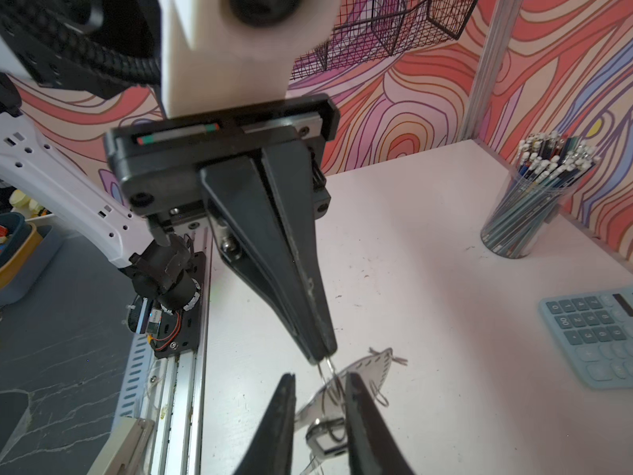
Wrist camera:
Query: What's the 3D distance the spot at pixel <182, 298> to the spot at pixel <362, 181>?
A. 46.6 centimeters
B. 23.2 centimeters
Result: A
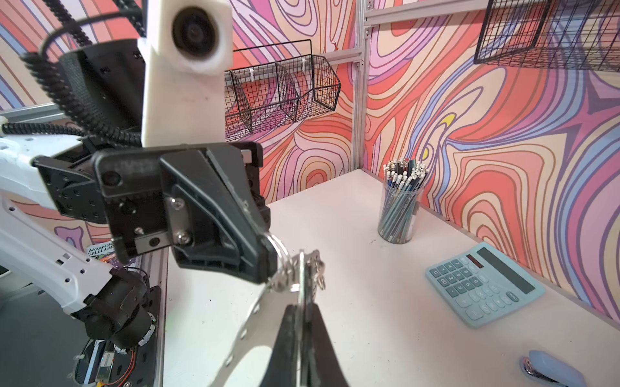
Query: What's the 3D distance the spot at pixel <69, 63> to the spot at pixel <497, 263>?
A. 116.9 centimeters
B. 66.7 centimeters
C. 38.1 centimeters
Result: B
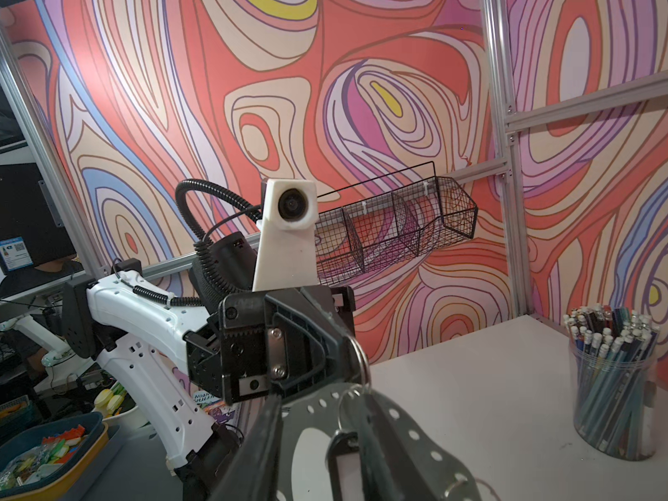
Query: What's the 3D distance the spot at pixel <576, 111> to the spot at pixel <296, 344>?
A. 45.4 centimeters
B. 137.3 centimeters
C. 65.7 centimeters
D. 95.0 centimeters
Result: C
